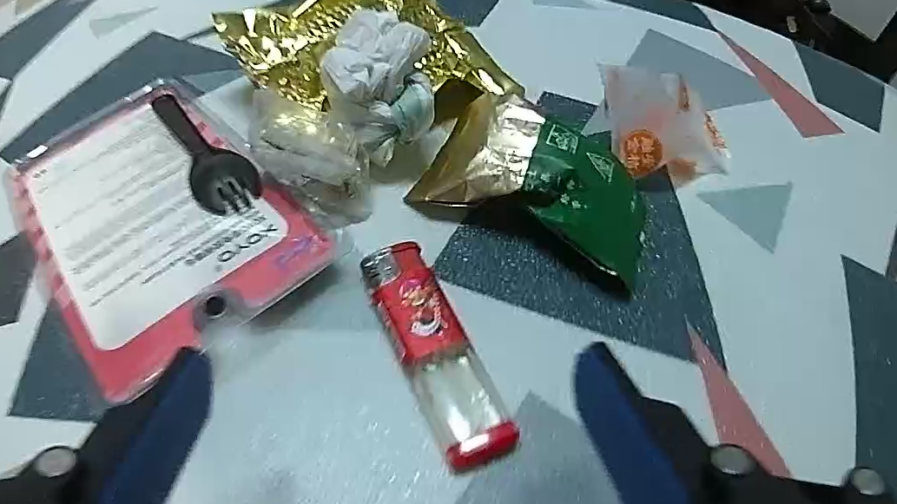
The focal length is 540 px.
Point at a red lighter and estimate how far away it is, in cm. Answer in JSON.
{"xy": [439, 361], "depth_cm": 16.6}
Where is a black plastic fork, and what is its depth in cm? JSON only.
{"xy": [209, 166], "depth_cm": 22.2}
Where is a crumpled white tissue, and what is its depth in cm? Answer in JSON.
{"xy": [374, 70], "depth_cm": 21.5}
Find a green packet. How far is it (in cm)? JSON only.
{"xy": [587, 200], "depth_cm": 19.1}
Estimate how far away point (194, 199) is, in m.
0.21
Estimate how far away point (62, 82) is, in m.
0.31
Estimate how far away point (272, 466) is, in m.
0.15
